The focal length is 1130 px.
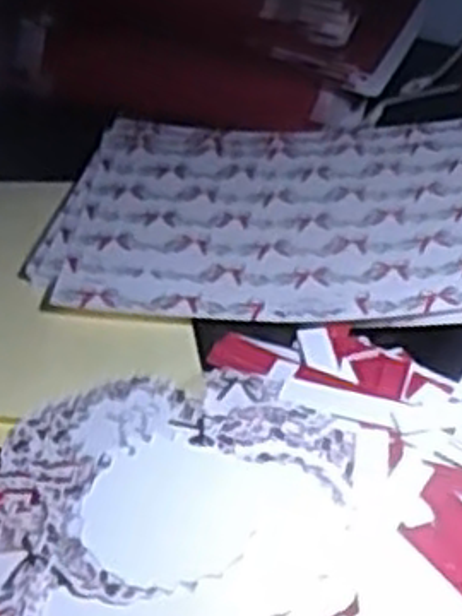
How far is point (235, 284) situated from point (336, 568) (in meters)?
0.194

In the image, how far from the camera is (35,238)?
634 millimetres

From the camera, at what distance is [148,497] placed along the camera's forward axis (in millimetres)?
464

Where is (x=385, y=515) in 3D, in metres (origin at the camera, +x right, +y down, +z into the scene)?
(0.065, 0.087, 0.469)

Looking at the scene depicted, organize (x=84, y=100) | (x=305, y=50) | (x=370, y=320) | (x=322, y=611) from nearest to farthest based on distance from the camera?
(x=322, y=611)
(x=370, y=320)
(x=305, y=50)
(x=84, y=100)

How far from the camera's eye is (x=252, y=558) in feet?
1.463

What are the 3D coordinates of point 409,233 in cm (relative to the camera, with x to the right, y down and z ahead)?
(9.8, -4.1, 61.9)

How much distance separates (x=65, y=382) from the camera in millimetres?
539

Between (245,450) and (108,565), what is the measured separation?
0.081m

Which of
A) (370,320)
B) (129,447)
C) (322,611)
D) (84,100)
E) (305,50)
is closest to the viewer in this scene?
(322,611)

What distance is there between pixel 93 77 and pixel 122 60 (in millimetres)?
24

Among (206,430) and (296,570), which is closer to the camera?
(296,570)

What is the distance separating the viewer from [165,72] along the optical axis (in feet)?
2.667

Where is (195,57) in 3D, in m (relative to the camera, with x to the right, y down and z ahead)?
(-0.025, -0.180, 0.818)

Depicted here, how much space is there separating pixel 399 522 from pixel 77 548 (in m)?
0.131

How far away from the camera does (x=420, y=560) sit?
17.64 inches

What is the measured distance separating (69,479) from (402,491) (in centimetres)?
14.0

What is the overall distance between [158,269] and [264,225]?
7.1cm

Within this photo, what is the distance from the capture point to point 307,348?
0.561m

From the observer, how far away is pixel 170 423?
495 millimetres

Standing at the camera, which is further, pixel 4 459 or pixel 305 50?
pixel 305 50

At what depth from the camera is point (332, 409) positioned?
1.716 feet
